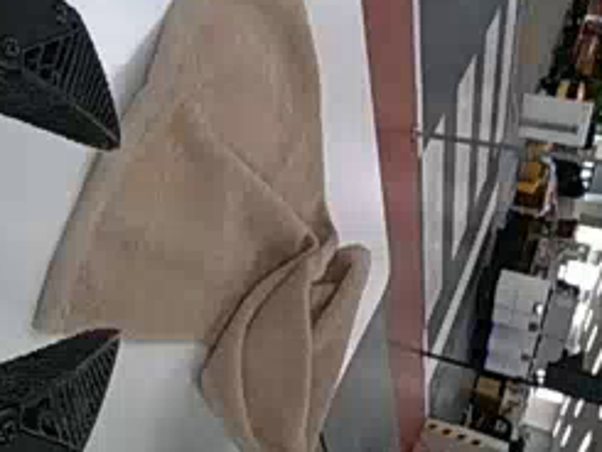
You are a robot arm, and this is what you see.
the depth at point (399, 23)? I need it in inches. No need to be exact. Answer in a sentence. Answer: Point (399, 23) is at a depth of 117 inches.
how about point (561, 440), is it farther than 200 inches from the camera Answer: yes
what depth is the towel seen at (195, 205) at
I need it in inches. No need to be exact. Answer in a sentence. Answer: The estimated depth of the towel seen at (195, 205) from the camera is 16 inches.
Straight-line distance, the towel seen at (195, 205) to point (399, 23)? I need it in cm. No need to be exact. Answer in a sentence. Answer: Taking depth into account, the towel seen at (195, 205) and point (399, 23) are 288 centimetres apart.
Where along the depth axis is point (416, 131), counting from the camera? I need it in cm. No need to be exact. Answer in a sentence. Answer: The distance between the lens and point (416, 131) is 370 centimetres.
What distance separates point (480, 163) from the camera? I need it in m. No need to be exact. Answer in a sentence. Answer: Looking through the camera, point (480, 163) is about 6.08 metres away.
